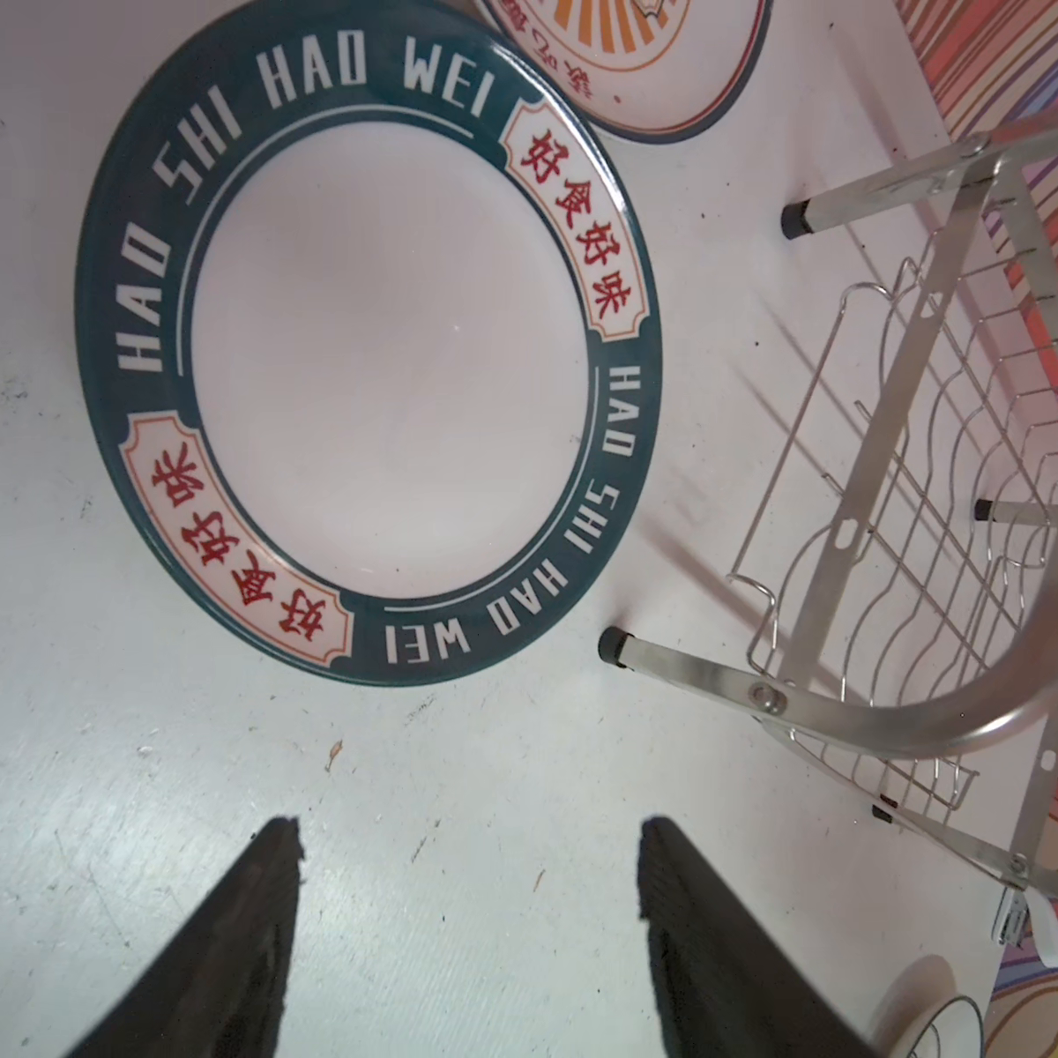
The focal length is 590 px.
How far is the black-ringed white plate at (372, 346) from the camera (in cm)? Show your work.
Real size ≈ 19.9 cm
Edge pixels: (78, 342), (660, 342)
Apparent size = 660 - 78 = 582 px
Depth = focal length * real size / apparent size = 590 * 19.9 / 582 = 20.2 cm
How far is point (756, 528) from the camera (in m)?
0.32
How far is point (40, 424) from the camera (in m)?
0.16
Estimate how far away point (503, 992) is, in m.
0.26
